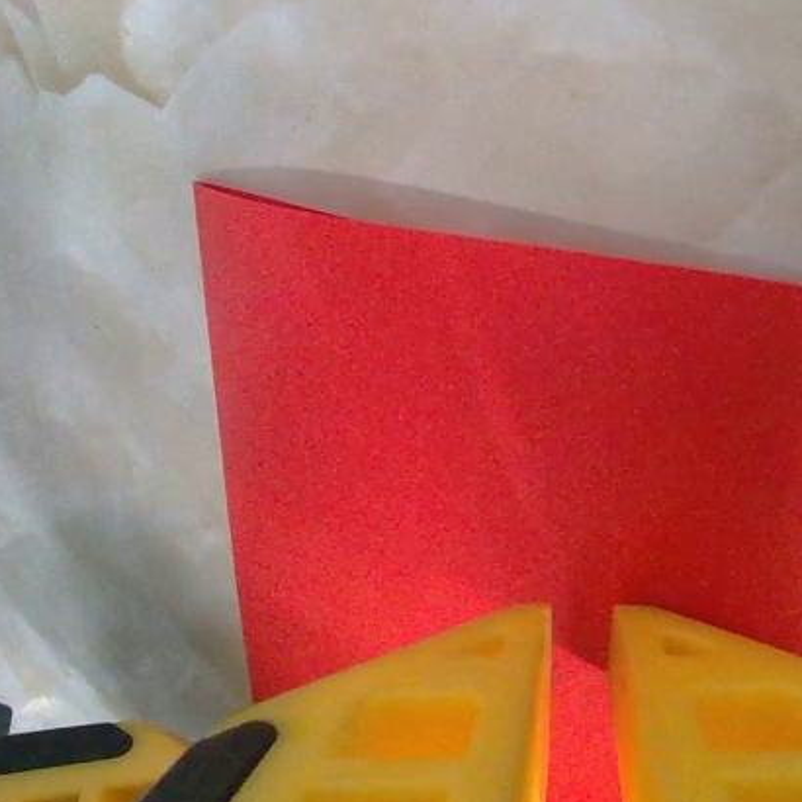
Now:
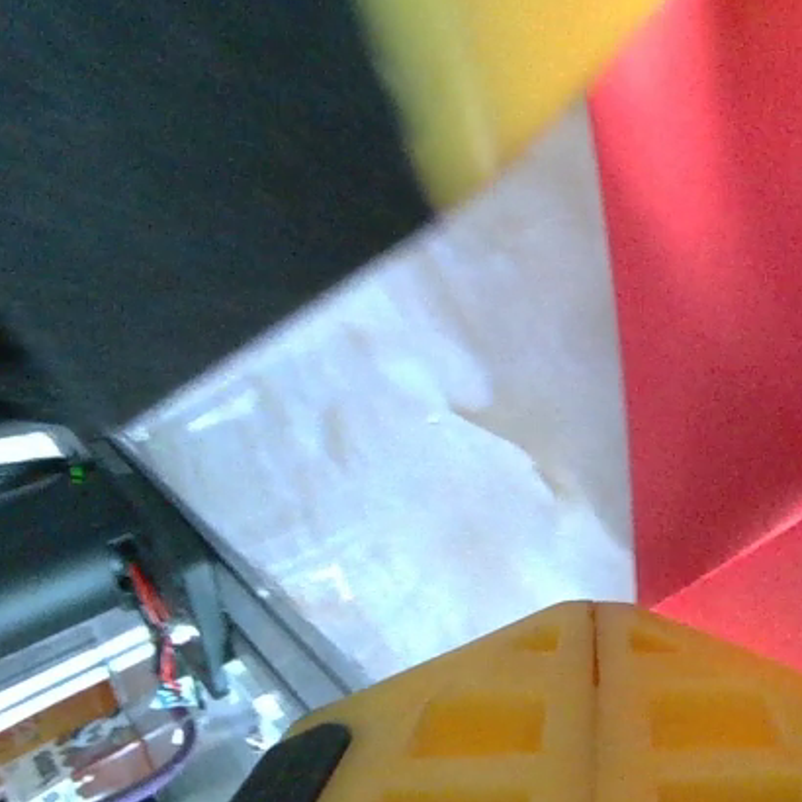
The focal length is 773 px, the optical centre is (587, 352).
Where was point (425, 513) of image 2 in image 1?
out of view
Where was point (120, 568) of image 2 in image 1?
out of view
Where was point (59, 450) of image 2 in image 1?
out of view
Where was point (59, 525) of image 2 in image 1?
out of view
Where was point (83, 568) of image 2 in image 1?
out of view
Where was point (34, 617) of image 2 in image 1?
out of view
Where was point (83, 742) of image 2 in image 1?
out of view
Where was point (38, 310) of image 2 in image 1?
out of view
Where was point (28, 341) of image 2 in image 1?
out of view
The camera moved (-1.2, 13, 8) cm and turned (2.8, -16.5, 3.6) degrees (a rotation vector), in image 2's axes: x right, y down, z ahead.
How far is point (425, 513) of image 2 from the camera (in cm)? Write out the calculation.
Same point in image 1: out of view, so can't triangulate
Depth ≈ 13.8 cm
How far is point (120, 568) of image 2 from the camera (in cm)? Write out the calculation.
Same point in image 1: out of view, so can't triangulate
Depth ≈ 31.5 cm
